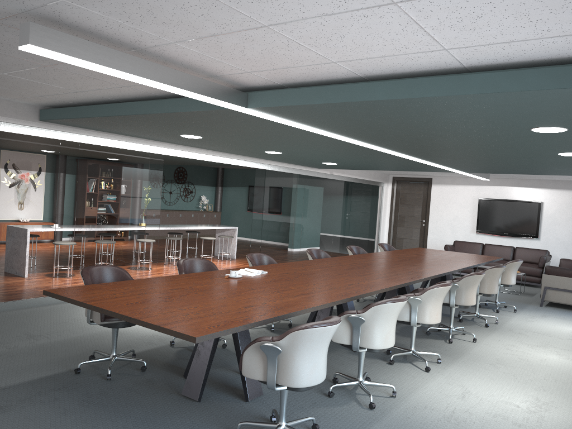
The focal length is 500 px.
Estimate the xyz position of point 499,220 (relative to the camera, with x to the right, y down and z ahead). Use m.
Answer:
(4.79, 0.13, 11.14)

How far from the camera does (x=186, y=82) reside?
3.12 meters

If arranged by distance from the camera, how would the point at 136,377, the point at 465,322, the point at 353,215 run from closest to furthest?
1. the point at 136,377
2. the point at 465,322
3. the point at 353,215

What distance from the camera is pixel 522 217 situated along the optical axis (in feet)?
35.7

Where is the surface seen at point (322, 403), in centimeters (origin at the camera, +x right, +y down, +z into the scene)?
(25, 131, 344)

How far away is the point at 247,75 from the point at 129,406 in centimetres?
228

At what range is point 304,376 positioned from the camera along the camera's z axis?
263 cm

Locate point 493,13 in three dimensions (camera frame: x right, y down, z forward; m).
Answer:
(0.83, -0.80, 1.98)

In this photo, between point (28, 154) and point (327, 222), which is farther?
point (327, 222)

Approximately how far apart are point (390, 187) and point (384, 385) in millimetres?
9571

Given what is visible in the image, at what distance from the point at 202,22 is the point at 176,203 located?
1282 centimetres

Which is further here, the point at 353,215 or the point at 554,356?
the point at 353,215

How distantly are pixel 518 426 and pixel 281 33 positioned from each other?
9.53 feet

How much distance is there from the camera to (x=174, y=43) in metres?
2.69

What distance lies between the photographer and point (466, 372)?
4296 millimetres

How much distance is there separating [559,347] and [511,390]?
1.85m

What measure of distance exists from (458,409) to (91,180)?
469 centimetres

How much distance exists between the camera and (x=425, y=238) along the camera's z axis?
12219 mm

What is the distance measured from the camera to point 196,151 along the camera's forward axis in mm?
7206

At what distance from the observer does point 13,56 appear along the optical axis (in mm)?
3214

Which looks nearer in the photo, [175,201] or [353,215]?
[353,215]

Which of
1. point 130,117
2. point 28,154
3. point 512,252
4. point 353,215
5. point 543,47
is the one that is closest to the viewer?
point 543,47

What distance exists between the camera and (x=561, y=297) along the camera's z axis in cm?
759
